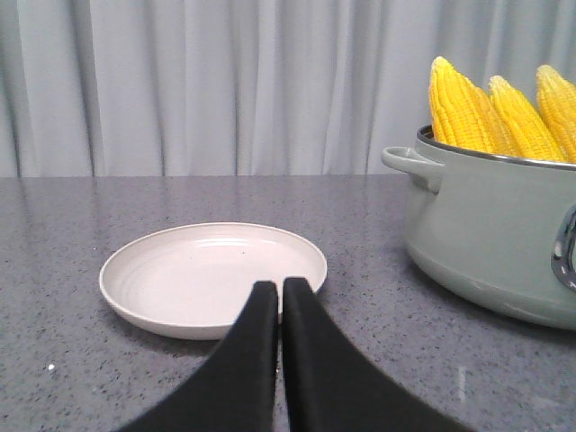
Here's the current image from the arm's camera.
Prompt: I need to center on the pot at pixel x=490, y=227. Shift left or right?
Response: Right

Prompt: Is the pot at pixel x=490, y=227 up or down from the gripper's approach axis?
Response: Down

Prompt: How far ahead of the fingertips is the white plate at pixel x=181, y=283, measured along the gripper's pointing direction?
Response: Approximately 0.244 m

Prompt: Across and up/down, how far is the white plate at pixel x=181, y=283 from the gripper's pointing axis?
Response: Left by 0.082 m, down by 0.146 m

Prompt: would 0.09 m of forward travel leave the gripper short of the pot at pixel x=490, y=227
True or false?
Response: True

